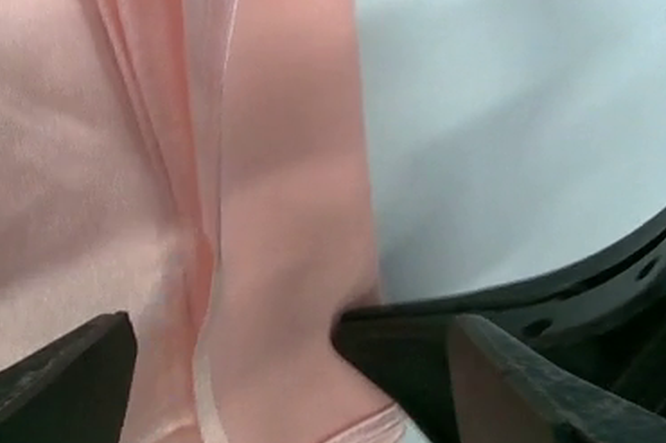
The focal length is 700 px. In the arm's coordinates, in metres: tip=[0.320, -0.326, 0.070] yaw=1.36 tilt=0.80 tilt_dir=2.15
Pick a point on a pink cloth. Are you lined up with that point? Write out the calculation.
Pink cloth: at (51, 79)
Spot straight below the gripper: (174, 250)
Gap right in the image ~ -0.028 m
Gap up in the image ~ 0.048 m
Image right, in the arm's axes = (cos(yaw), sin(yaw)) = (cos(1.36), sin(1.36)) = (0.209, 0.978)
Image up, in the arm's axes = (-sin(yaw), cos(yaw)) = (-0.978, 0.209)
Move = gap right * image right + gap up * image up = -0.028 * (0.209, 0.978) + 0.048 * (-0.978, 0.209) = (-0.053, -0.017) m
Target = tip + move = (0.320, -0.326) + (-0.053, -0.017) = (0.267, -0.343) m
Distance to move = sqrt((-0.053)**2 + (-0.017)**2) = 0.056 m
Lined up (within 0.02 m)? 0.056 >= 0.02, so no
